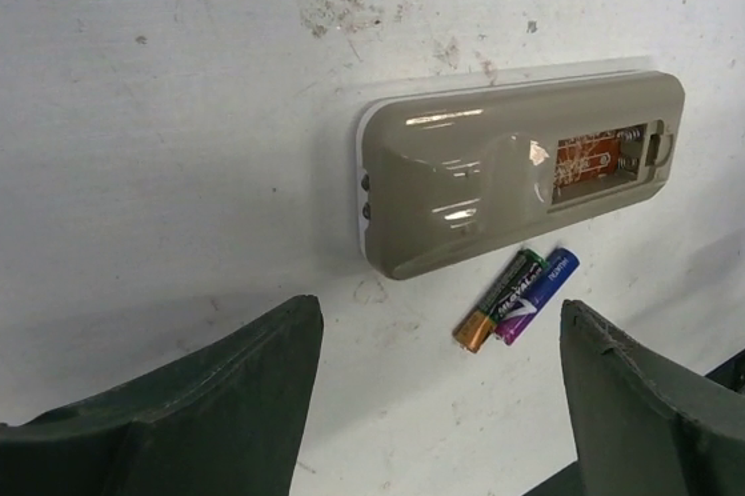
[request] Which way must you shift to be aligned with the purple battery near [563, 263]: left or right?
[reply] right
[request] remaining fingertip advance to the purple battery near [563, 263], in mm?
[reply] 53
